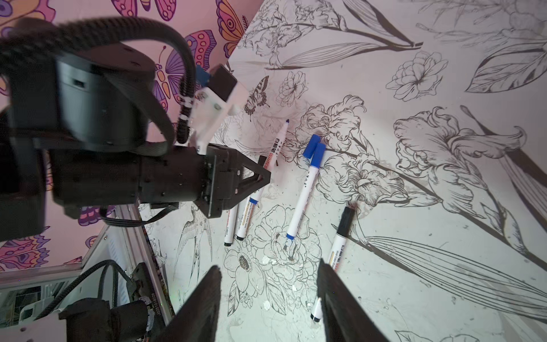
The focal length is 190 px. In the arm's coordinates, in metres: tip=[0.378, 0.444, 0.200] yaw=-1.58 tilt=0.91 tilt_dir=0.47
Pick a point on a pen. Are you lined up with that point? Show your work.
Pen: at (342, 232)
Where the gripper would land, going straight down: (337, 248)
Gap right in the picture ≈ 0.008 m
Gap up in the picture ≈ 0.019 m
Picture right, in the arm's axes = (cos(yaw), sin(yaw)) = (cos(-1.58), sin(-1.58)) = (-0.009, -1.000)
Picture up, in the arm's axes = (-sin(yaw), cos(yaw)) = (1.000, -0.009)
Move = gap right × picture right + gap up × picture up = 0.008 × (-0.009, -1.000) + 0.019 × (1.000, -0.009) = (0.019, -0.008) m
Goal = tip + move = (0.378, 0.444) + (0.019, -0.008) = (0.397, 0.436) m
Distance to move = √(0.019² + (-0.008)²) = 0.021 m
Lined up (within 0.02 m)? 0.021 ≥ 0.02, so no
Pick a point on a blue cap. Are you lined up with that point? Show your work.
Blue cap: at (308, 152)
Where the gripper would land, going straight down: (337, 248)
Gap right in the picture ≈ -0.027 m
Gap up in the picture ≈ 0.125 m
Picture right, in the arm's axes = (cos(yaw), sin(yaw)) = (cos(-1.58), sin(-1.58)) = (-0.009, -1.000)
Picture up, in the arm's axes = (-sin(yaw), cos(yaw)) = (1.000, -0.009)
Move = gap right × picture right + gap up × picture up = -0.027 × (-0.009, -1.000) + 0.125 × (1.000, -0.009) = (0.125, 0.026) m
Goal = tip + move = (0.378, 0.444) + (0.125, 0.026) = (0.503, 0.470) m
Distance to move = √(0.125² + 0.026²) = 0.128 m
Lined up (within 0.02 m)? 0.128 ≥ 0.02, so no
